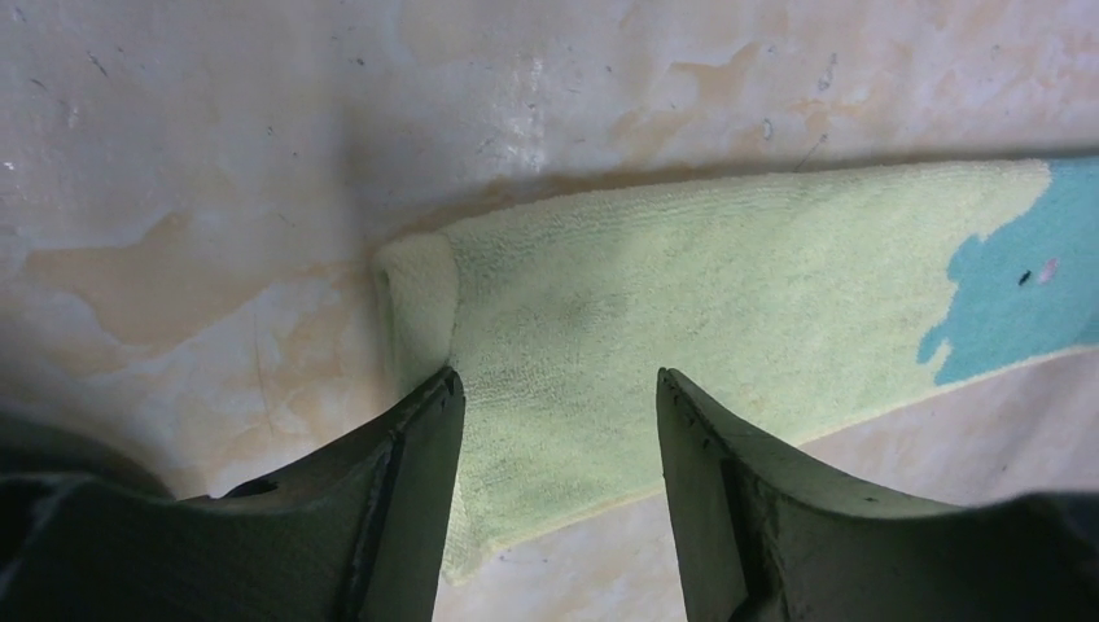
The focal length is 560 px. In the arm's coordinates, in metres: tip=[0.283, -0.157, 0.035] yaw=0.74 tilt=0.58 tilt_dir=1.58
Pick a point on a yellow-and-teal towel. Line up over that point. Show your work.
Yellow-and-teal towel: pixel (841, 290)
Going straight down, the gripper lands at: (532, 351)
Error right in the picture ≈ 0.126 m
Error up in the picture ≈ -0.003 m
Picture right, in the arm's axes = (cos(yaw), sin(yaw)) = (cos(0.74), sin(0.74)) = (0.738, 0.674)
Picture up, in the arm's axes = (-sin(yaw), cos(yaw)) = (-0.674, 0.738)
Move = error right × picture right + error up × picture up = 0.126 × (0.738, 0.674) + (-0.003) × (-0.674, 0.738) = (0.095, 0.083) m
Target = tip + move = (0.283, -0.157) + (0.095, 0.083) = (0.378, -0.074) m
Length of the move = √(0.095² + 0.083²) = 0.126 m
Lined up to begin with (within 0.02 m)? 0.126 ≥ 0.02, so no
